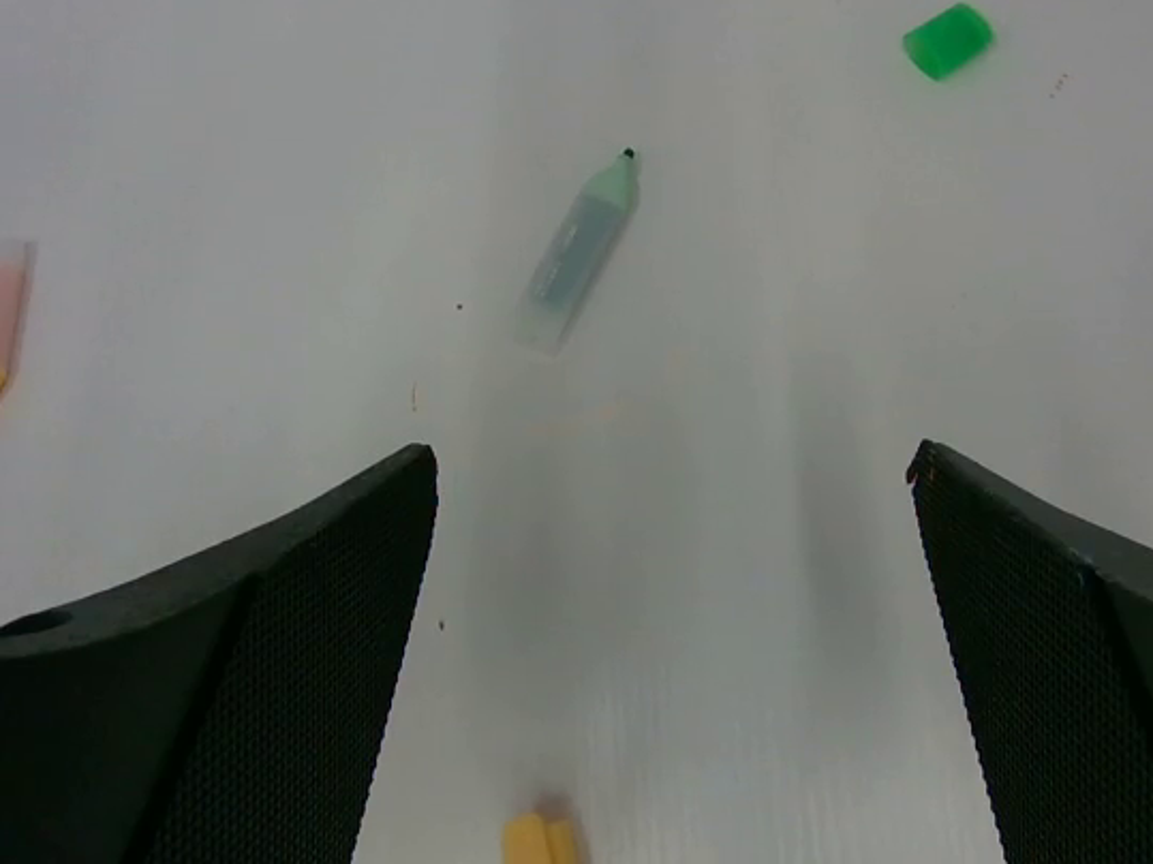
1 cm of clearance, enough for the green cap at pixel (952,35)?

no

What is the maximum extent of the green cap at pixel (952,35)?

About 3.5 cm, I think.

